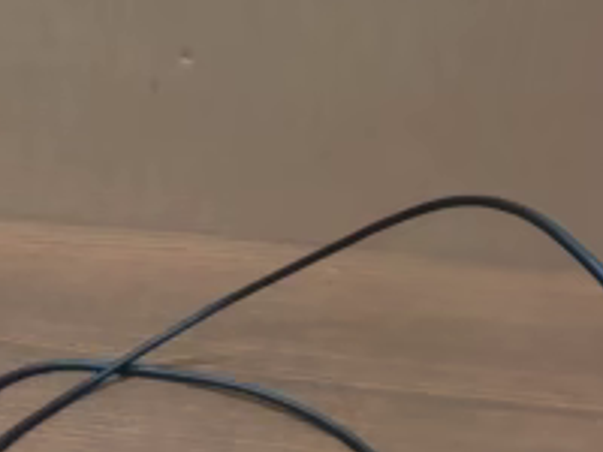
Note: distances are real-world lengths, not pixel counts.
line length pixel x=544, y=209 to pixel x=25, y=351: 13.7 inches
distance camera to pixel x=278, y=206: 25.2 inches
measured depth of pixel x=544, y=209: 26.1 inches
